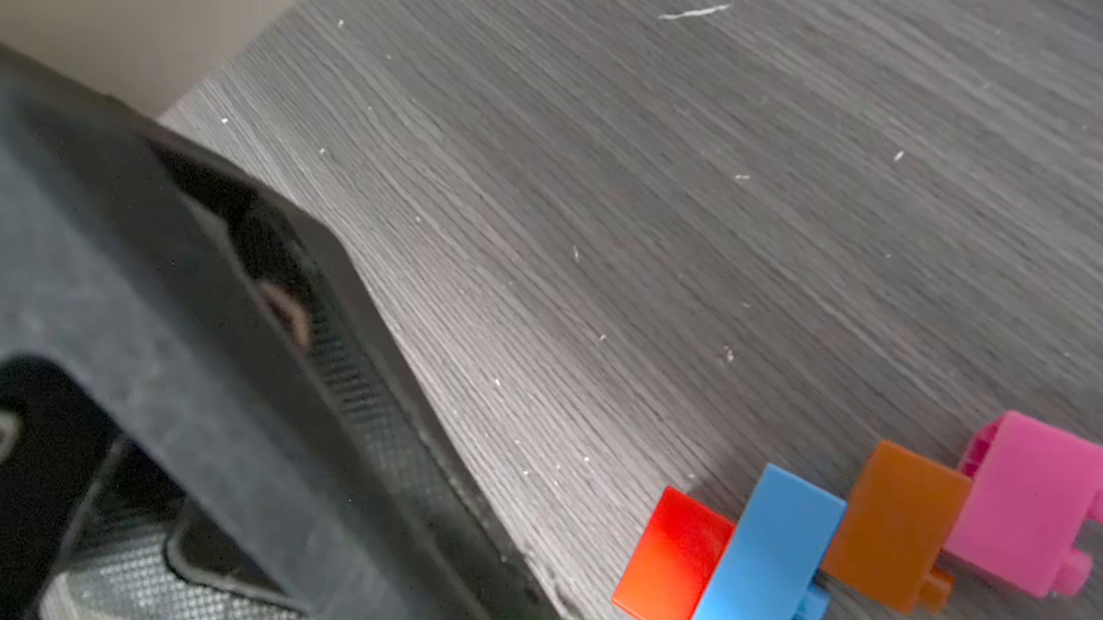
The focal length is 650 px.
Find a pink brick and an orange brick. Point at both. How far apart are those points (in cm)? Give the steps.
Pink brick: pixel (1046, 486), depth ≈ 13.1 cm
Orange brick: pixel (911, 493), depth ≈ 14.1 cm
Difference in the image plane ≈ 2.2 cm
Depth difference = 14.1 - 13.1 = 1.0 cm
Straight-line distance = √(difference in the image plane² + depth difference²) = √(2.2² + 1.0²) = 2.4 cm
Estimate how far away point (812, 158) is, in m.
0.195
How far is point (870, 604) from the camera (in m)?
0.169
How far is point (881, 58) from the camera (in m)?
0.192
